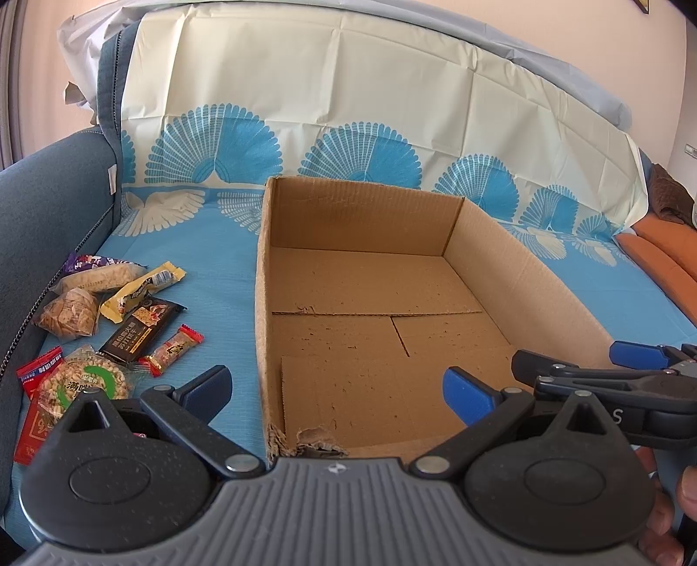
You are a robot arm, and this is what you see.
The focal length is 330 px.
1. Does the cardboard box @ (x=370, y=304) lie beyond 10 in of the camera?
yes
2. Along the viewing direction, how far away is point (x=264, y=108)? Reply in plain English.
20.9 in, roughly.
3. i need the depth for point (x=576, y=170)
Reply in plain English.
It's 29.1 in away.
